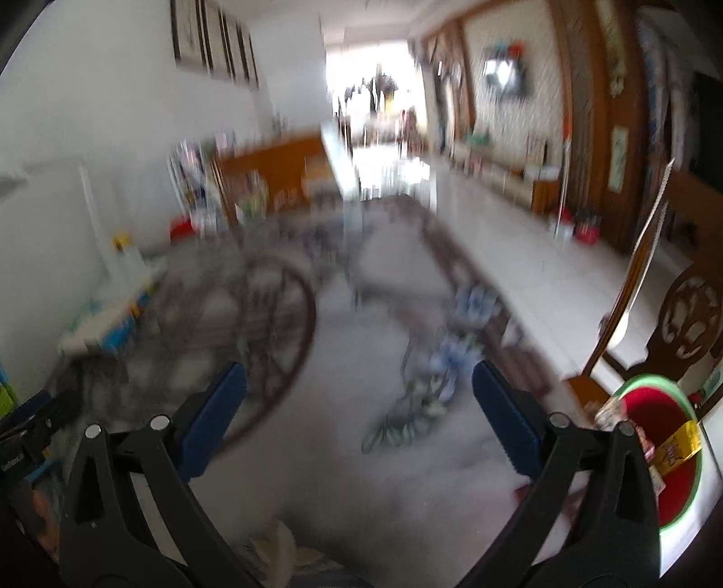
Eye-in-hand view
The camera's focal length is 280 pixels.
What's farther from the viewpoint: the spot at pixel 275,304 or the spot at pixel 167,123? spot at pixel 167,123
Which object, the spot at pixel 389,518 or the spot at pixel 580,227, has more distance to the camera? spot at pixel 580,227
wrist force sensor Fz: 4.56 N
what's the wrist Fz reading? The wrist Fz reading is 4.56 N.
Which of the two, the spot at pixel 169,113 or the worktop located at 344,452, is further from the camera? spot at pixel 169,113
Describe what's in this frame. A gripper's view along a long, glossy table with a floral pattern, in a bright room with white walls, wooden furniture and a pale tiled floor.
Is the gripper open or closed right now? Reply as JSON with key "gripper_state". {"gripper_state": "open"}
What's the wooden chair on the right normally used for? It's for sitting on.
